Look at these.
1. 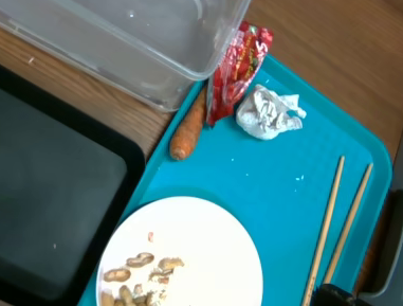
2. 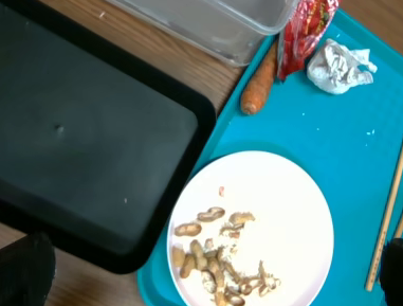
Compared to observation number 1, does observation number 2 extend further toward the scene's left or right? left
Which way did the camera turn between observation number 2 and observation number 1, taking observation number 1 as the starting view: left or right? left
